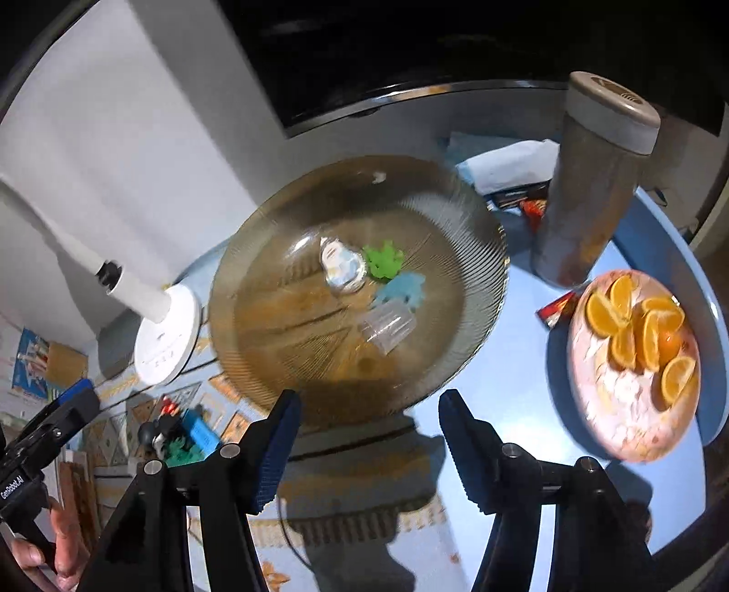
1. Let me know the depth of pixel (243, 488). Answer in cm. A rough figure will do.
It's 6cm away.
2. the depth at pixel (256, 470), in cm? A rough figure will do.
Close to 7cm.
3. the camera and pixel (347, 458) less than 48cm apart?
yes
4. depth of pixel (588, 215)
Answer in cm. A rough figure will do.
15cm, roughly.
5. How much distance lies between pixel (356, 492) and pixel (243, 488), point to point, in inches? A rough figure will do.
Approximately 7in.
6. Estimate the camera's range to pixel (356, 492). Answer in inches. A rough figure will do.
Pixel (356, 492) sits about 8in away.
